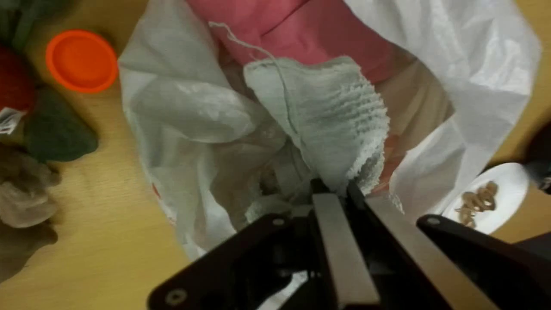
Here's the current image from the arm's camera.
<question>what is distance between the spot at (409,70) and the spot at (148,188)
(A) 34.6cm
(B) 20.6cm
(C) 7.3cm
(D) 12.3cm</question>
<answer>A</answer>
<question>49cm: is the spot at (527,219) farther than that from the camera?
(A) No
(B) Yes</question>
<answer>B</answer>
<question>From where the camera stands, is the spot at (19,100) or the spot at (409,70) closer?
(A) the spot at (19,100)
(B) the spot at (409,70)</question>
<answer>A</answer>
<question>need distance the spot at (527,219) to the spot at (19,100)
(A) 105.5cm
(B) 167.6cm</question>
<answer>A</answer>
